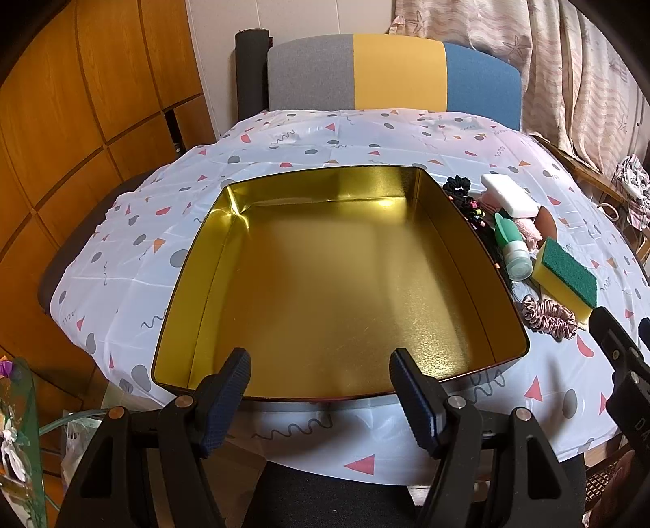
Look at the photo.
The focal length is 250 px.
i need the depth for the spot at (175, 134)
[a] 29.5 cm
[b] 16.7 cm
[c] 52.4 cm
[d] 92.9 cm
d

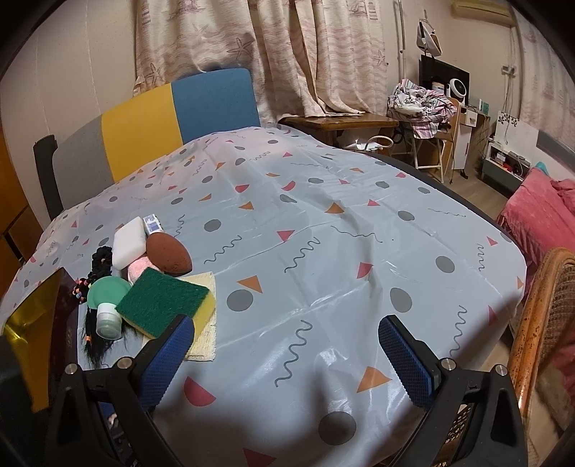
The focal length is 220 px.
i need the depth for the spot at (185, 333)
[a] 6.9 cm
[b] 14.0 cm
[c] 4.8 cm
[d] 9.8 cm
d

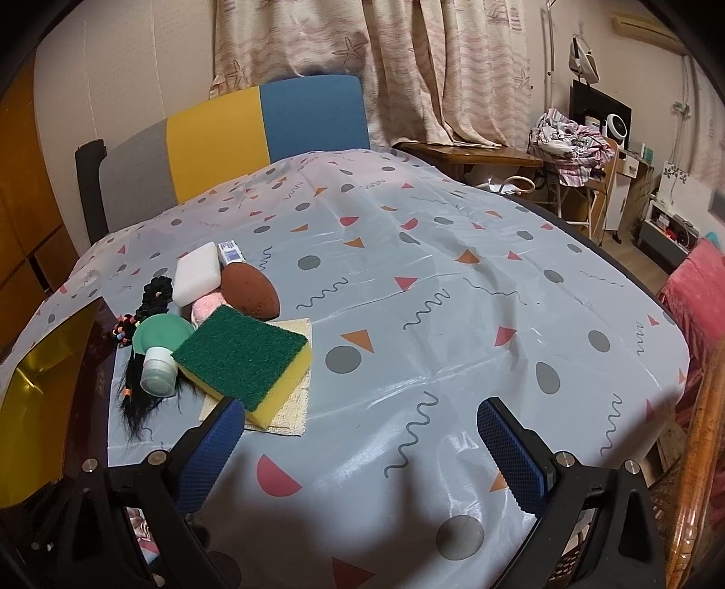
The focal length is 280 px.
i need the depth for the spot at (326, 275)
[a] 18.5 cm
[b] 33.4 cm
b

